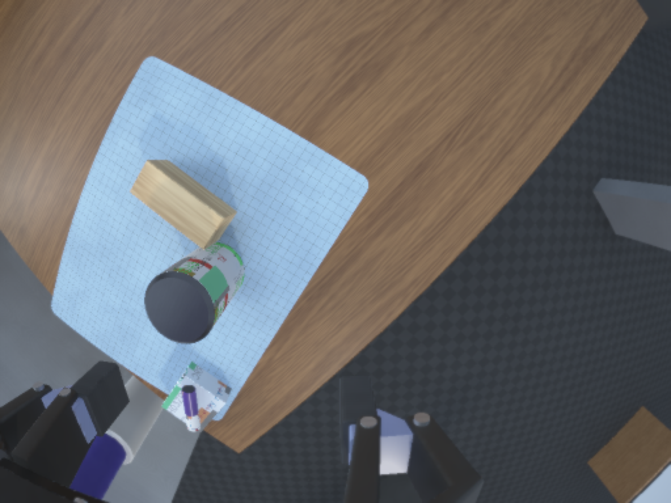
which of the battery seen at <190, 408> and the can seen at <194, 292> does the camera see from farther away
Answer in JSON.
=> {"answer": "battery"}
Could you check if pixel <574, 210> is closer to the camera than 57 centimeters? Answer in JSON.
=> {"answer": false}
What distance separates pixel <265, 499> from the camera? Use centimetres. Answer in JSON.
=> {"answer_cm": 153.6}
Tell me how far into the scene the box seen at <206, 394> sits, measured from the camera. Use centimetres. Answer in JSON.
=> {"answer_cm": 38.0}
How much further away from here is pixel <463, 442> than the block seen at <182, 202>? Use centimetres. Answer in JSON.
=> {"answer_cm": 116.4}
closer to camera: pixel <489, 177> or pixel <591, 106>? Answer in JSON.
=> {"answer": "pixel <489, 177>"}
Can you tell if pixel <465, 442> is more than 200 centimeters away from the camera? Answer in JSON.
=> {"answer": false}
